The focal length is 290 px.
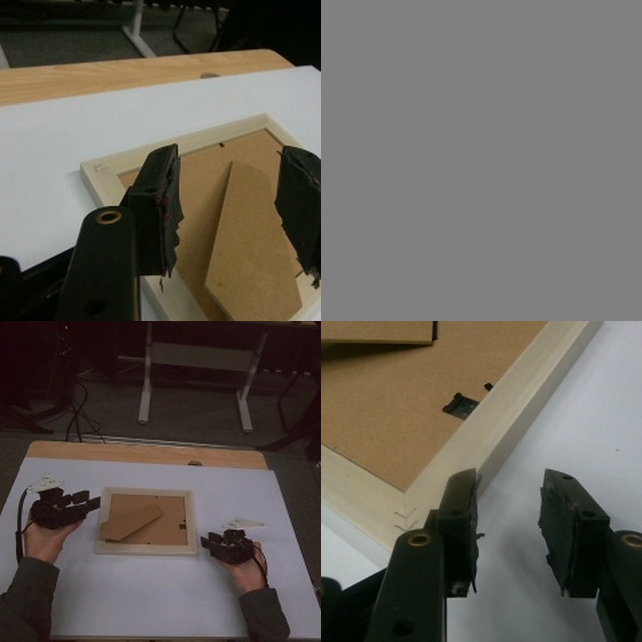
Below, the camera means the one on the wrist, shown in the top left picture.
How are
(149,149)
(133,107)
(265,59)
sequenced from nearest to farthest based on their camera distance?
(149,149), (133,107), (265,59)

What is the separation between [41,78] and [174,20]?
1.967m

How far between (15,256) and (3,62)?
135.6 cm

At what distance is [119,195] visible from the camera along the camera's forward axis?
245 mm

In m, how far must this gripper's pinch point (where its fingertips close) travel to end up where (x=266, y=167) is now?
0.218

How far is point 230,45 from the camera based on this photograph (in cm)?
151.2

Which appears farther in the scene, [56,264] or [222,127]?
[222,127]

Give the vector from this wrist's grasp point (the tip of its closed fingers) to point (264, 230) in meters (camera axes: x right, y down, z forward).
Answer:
(0.051, 0.046, 0.099)

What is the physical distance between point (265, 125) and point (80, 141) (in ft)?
0.722

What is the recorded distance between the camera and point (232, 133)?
0.332 m

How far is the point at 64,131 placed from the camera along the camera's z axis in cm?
31.2

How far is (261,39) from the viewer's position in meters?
1.457

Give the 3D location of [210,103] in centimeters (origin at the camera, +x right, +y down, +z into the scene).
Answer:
(7.1, -8.0, 40.1)

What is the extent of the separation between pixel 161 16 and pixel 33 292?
231.5cm

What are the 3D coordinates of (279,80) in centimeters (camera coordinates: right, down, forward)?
(21.4, -14.3, 49.3)

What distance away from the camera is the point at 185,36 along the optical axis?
6.337 feet

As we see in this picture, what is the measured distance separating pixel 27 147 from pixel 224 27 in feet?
4.831

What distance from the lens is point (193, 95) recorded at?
1.328 ft

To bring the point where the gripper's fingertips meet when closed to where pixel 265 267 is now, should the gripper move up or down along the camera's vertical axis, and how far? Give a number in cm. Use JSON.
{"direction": "down", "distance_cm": 6.2}

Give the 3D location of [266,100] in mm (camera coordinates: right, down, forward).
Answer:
(167, -94, 435)

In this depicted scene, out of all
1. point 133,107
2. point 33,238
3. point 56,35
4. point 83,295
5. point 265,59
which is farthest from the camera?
point 56,35

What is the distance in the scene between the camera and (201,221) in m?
0.248

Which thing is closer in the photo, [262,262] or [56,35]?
[262,262]

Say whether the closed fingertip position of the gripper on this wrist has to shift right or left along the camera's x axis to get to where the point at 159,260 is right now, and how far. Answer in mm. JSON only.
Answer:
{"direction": "left", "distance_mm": 27}

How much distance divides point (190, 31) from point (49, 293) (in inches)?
85.84

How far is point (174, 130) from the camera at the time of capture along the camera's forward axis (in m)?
0.346

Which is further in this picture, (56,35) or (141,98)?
(56,35)
